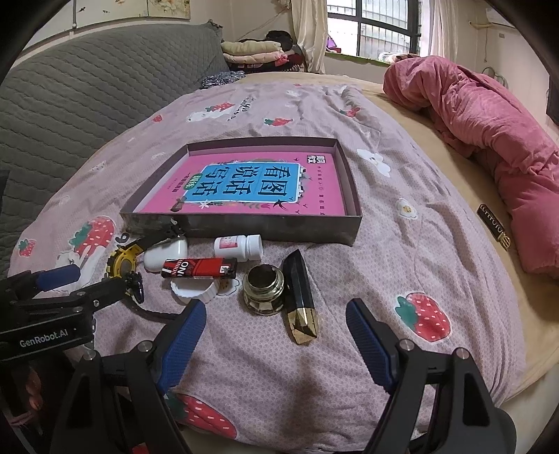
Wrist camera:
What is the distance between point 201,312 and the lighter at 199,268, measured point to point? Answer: ~9.5 centimeters
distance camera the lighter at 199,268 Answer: ~19.6 centimeters
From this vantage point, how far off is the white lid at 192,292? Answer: ~19.8 centimeters
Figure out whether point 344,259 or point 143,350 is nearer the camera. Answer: point 143,350
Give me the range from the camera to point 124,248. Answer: ~20.4 centimeters
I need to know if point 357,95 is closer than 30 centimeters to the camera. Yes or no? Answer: no
